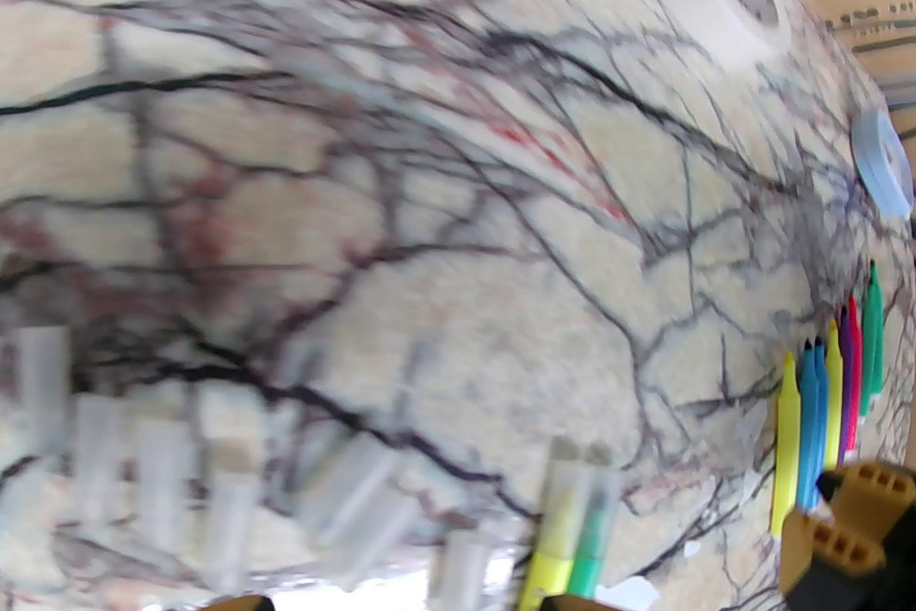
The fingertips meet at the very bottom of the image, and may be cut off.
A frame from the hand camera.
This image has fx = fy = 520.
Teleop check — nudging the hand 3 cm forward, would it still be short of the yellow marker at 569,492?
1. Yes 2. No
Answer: 1
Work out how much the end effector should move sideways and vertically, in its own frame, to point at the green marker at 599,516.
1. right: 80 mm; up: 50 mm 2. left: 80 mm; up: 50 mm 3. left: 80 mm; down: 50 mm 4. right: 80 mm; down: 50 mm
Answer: 4
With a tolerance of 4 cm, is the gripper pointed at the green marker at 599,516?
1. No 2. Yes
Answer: 1
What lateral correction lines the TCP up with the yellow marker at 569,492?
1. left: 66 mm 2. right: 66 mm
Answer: 2
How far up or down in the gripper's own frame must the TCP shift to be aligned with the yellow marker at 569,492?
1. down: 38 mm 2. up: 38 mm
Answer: 1
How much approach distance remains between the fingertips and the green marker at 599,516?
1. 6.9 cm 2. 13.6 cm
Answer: 1
